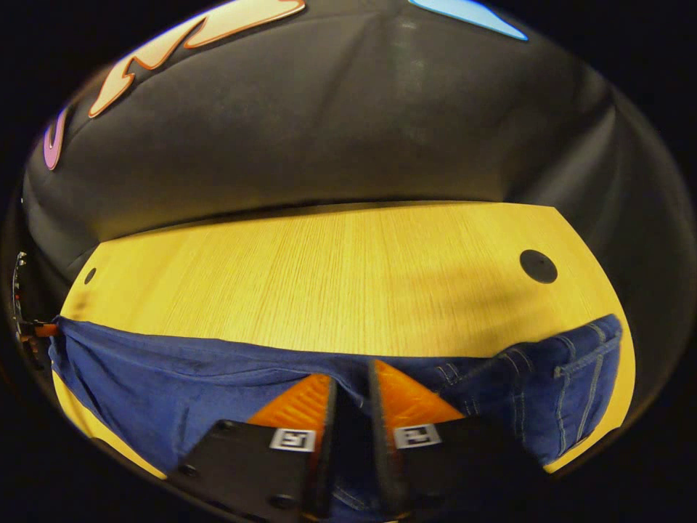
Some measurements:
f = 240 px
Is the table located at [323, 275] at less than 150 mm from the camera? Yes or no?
no

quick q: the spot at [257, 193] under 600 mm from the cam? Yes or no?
yes

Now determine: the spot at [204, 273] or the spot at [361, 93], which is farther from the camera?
spot at [204, 273]

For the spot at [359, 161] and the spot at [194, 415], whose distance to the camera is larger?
spot at [359, 161]

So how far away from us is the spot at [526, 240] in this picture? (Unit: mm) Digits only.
259

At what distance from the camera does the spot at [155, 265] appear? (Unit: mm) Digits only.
301

